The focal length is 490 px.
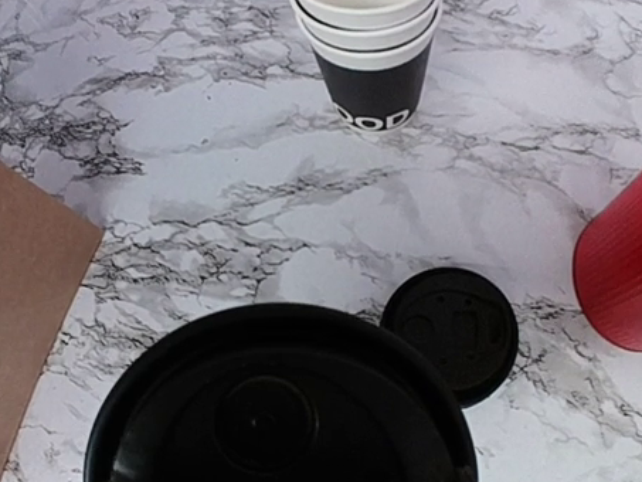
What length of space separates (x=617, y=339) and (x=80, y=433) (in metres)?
0.382

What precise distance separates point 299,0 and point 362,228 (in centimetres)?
15.8

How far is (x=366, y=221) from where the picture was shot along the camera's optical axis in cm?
33.7

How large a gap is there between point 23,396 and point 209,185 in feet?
0.726

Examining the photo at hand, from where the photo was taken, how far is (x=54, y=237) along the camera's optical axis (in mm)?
309

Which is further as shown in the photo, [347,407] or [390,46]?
[390,46]

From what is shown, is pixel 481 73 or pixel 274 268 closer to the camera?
pixel 274 268

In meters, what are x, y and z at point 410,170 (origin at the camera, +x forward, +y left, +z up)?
(0.346, -0.064, 0.050)

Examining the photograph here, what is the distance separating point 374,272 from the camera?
1.067 feet

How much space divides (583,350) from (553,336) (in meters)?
0.024

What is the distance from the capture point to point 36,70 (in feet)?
1.446

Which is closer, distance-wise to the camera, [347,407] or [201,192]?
[347,407]

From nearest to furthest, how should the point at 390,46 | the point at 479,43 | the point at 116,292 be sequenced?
the point at 390,46
the point at 116,292
the point at 479,43

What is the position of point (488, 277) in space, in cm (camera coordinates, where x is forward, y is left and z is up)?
(31.4, -11.2, -2.3)

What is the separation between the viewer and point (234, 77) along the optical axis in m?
0.394

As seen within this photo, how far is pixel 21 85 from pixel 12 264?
0.887 ft

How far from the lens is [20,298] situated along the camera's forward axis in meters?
0.290

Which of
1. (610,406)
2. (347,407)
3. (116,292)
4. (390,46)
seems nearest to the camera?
(347,407)

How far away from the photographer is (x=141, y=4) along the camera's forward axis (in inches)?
17.57

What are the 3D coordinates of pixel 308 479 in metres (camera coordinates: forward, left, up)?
(0.084, 0.002, -0.044)

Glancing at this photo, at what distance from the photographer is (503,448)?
27.7 cm

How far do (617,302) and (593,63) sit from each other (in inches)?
8.77

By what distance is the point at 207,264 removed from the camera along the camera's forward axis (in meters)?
0.342
